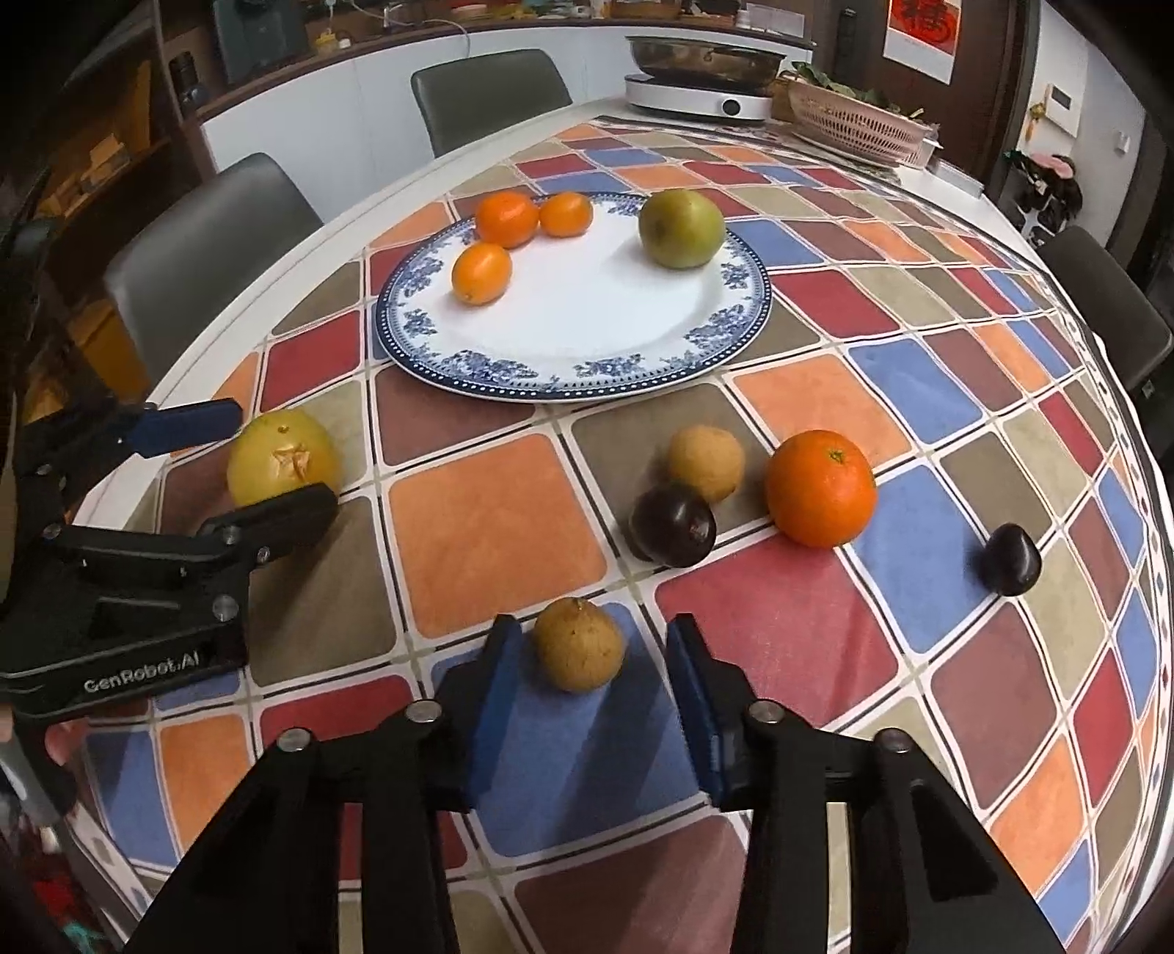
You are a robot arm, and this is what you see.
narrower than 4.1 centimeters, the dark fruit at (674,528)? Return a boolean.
true
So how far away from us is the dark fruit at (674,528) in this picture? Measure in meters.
0.130 meters
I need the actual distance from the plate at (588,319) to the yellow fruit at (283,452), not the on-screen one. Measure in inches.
5.9 inches
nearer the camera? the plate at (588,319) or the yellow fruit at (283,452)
the yellow fruit
